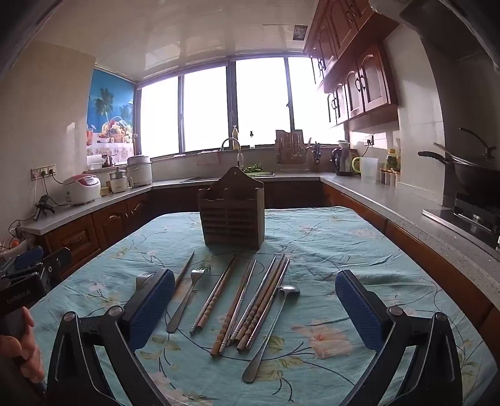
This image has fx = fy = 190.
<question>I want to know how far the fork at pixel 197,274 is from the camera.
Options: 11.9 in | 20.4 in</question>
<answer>11.9 in</answer>
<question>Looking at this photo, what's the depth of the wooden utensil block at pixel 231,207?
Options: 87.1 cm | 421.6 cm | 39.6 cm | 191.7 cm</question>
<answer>39.6 cm</answer>
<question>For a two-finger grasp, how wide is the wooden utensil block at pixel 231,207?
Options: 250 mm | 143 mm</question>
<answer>143 mm</answer>
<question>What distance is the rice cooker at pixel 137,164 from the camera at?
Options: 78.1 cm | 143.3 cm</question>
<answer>143.3 cm</answer>
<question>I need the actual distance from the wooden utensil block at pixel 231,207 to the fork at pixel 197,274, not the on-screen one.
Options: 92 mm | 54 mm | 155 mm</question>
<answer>155 mm</answer>
